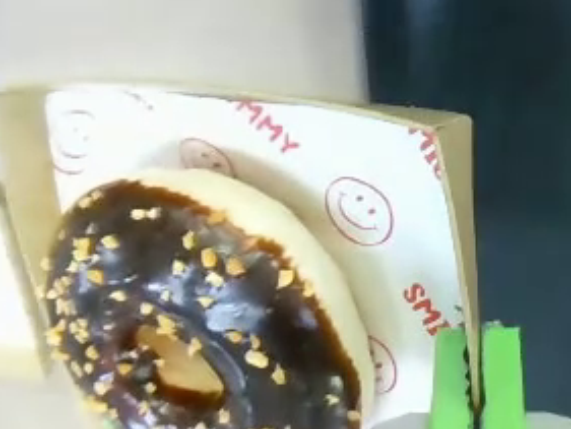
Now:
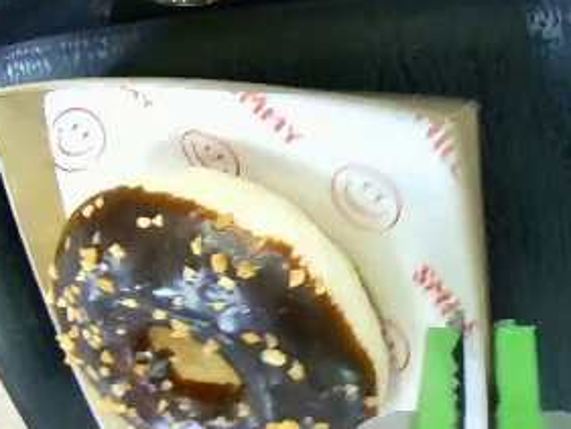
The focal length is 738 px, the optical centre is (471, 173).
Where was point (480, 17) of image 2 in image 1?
out of view
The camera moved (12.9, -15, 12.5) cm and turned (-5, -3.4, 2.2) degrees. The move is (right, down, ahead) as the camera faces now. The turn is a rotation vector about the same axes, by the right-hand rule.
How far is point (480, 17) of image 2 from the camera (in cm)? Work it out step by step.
In image 1: out of view, so can't triangulate
Estimated depth ~ 15.9 cm
